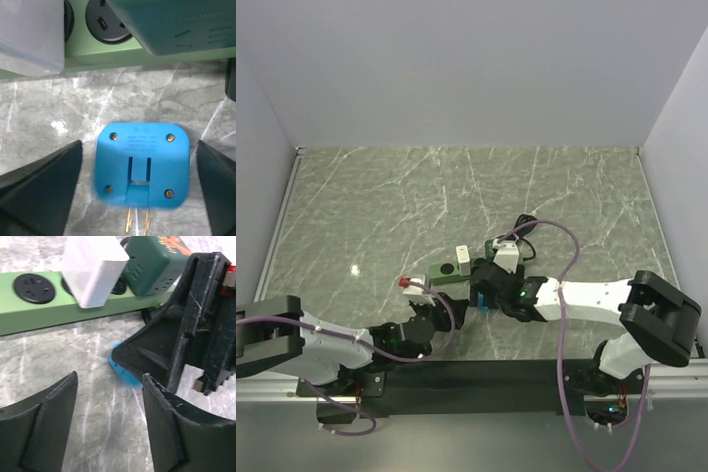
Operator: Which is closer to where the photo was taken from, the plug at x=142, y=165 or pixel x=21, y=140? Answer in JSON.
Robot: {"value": "plug at x=142, y=165"}
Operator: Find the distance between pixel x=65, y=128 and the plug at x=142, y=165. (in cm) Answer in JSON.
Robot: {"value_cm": 7.5}
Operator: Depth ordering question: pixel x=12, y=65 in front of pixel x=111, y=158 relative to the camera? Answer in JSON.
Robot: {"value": true}
